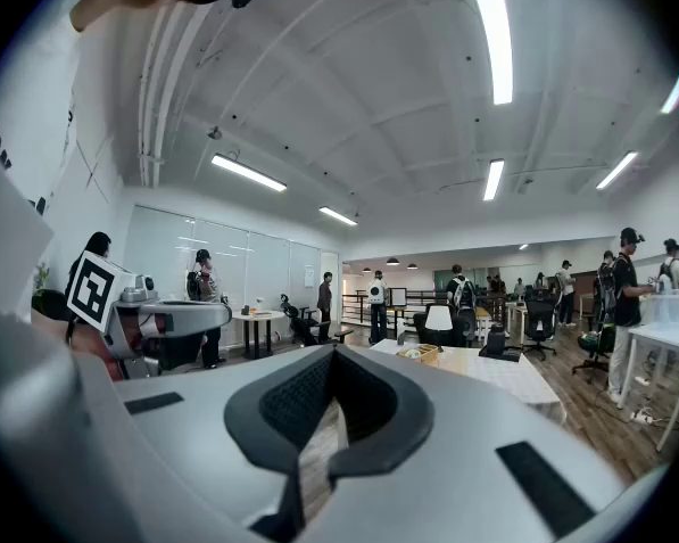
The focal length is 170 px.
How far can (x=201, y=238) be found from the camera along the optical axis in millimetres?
2612

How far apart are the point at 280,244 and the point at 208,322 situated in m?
4.038

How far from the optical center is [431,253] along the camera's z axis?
414.5 cm

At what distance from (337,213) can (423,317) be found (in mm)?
2711

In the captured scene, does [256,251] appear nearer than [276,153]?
No

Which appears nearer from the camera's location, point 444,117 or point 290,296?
point 444,117

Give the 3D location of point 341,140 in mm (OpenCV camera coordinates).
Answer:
(44, -2296, 2569)

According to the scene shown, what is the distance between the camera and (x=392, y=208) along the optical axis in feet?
15.695

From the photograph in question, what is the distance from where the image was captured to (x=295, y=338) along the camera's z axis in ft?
12.669

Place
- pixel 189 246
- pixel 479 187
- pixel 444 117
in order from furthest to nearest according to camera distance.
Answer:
pixel 479 187, pixel 189 246, pixel 444 117

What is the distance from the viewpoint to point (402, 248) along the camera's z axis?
14.901 ft

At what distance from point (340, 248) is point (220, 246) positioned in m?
3.636

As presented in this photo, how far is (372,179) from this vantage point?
12.031ft

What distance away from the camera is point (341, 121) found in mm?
2183

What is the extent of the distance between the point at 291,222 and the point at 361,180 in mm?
2006

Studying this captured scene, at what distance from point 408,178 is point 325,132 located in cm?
213.1

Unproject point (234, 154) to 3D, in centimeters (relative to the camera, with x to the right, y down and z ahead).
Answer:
(-192.6, -213.8, 247.8)

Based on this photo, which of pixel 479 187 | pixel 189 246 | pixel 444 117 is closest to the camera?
pixel 444 117

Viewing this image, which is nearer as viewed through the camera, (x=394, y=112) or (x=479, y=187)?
(x=394, y=112)

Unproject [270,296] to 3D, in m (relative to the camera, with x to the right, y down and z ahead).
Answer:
(-1.540, 0.565, 3.663)

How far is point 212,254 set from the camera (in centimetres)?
275.2

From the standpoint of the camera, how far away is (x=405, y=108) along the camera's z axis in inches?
71.98

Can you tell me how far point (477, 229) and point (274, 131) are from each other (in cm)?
473.5
